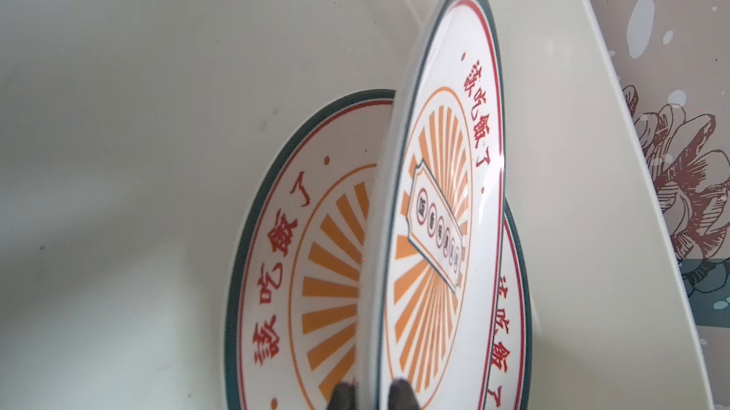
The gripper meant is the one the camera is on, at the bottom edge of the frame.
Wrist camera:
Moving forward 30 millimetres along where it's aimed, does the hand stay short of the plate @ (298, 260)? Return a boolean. true
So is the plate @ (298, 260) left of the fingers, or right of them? left
